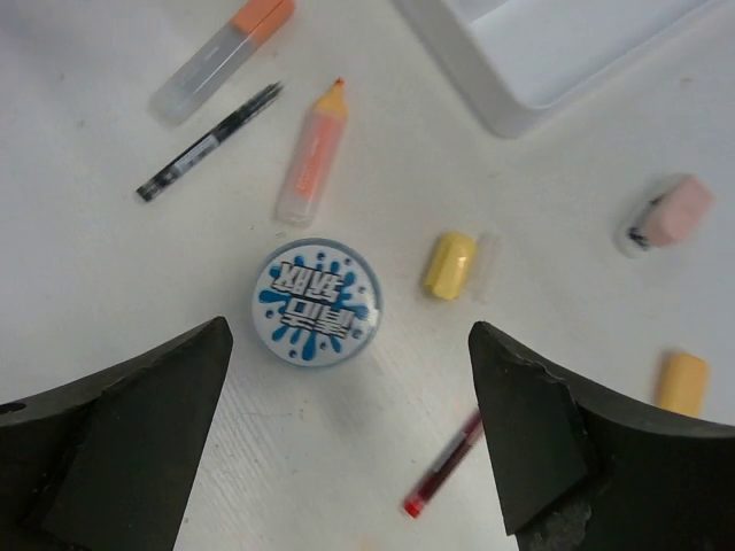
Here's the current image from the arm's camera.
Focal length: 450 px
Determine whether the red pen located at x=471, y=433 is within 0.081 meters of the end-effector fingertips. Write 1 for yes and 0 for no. 0
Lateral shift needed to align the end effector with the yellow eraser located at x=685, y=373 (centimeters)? 21 centimeters to the right
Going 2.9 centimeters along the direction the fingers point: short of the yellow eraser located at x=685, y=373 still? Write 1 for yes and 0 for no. 1
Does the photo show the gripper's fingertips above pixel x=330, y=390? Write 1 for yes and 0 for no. 1
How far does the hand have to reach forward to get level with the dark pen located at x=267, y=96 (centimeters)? approx. 20 centimeters
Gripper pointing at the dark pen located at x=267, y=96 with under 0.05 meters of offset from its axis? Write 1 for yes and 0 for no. 0
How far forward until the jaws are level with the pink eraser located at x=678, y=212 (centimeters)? approx. 13 centimeters
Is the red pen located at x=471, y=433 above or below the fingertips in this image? below
